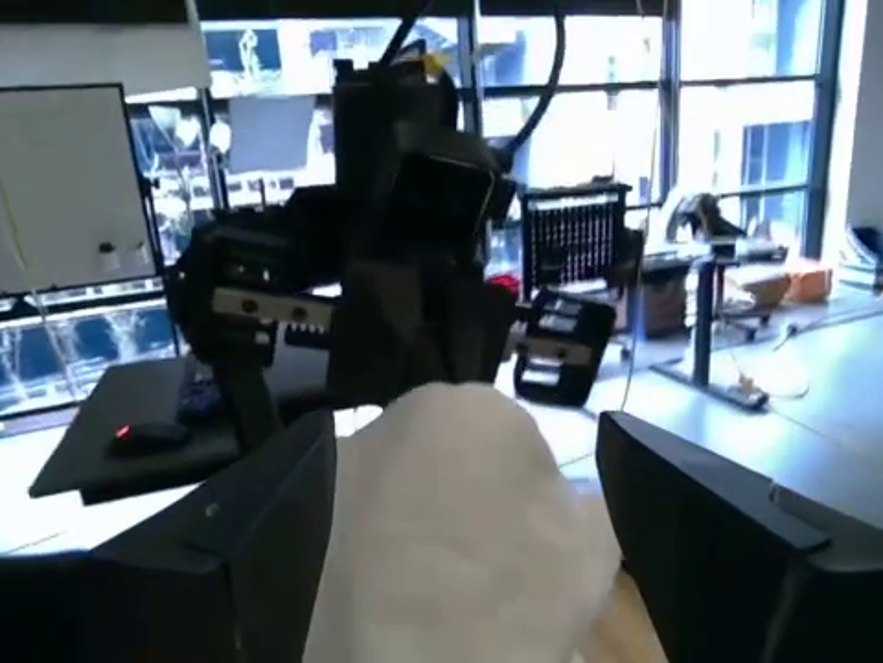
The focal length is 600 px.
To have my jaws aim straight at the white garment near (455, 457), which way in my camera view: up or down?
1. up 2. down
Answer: 2
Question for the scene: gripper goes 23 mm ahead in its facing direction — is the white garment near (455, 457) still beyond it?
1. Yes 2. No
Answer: 1
